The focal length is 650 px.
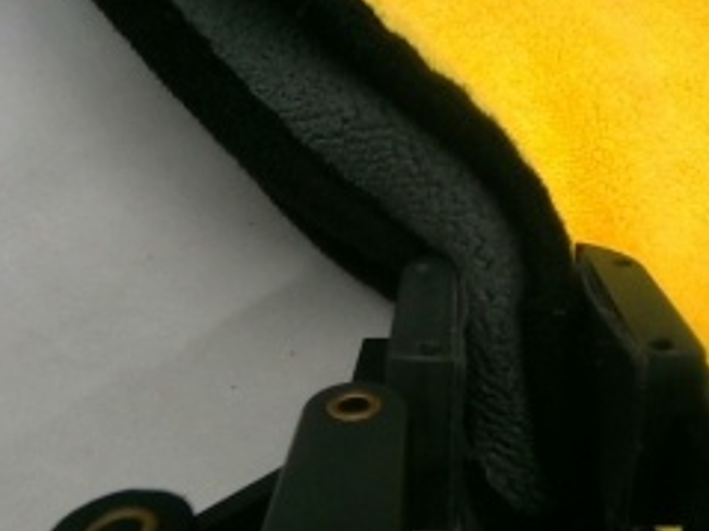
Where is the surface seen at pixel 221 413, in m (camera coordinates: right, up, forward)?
(-0.025, -0.029, 0.129)

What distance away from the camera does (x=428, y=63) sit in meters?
0.117

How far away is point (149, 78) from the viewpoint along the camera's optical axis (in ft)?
0.530

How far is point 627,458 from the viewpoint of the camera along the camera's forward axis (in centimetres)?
7.1

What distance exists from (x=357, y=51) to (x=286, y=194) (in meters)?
0.031

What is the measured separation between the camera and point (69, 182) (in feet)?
0.489

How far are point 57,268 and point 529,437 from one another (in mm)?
102

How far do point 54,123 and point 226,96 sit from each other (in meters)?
0.049

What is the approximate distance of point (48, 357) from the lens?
5.25 inches

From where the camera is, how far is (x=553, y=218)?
0.096 m

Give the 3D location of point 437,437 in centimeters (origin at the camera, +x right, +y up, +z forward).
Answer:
(1.0, -2.0, 7.3)

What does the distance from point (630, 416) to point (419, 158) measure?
0.055 meters

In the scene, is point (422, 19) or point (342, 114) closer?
point (342, 114)

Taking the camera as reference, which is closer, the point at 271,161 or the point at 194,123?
the point at 271,161

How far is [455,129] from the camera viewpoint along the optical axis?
0.107 metres

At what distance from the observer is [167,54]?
13.8 centimetres

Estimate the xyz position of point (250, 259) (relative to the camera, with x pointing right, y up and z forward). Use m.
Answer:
(-0.022, 0.001, 0.143)

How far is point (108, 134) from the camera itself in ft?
0.507

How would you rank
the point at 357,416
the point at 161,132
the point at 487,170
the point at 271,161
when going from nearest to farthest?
the point at 357,416 < the point at 487,170 < the point at 271,161 < the point at 161,132

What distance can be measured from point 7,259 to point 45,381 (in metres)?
0.028

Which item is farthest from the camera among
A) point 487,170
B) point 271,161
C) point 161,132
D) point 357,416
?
point 161,132

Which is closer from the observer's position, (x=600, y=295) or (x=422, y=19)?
(x=600, y=295)

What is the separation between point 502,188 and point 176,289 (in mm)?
73
